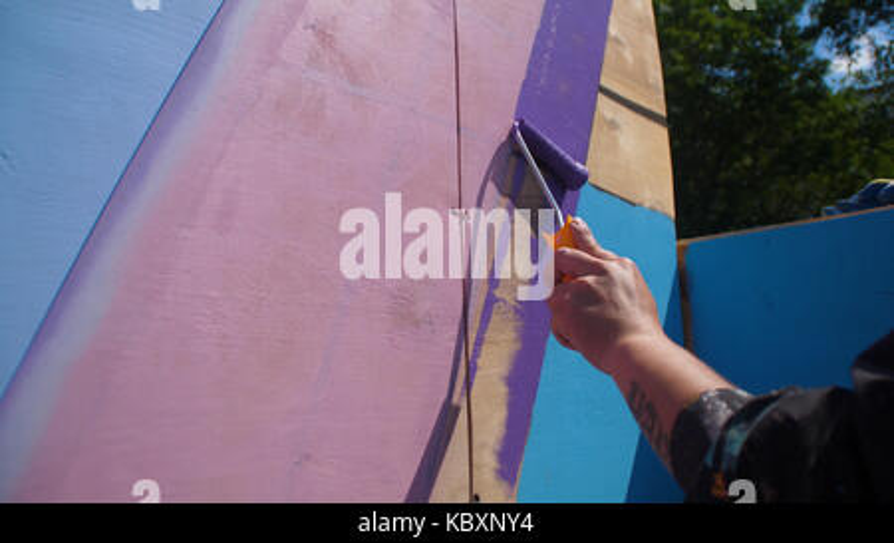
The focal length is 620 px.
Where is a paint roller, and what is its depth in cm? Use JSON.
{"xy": [555, 168], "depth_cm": 73.9}
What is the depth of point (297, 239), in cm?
56.9
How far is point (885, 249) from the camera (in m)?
0.74
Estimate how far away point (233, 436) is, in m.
0.52
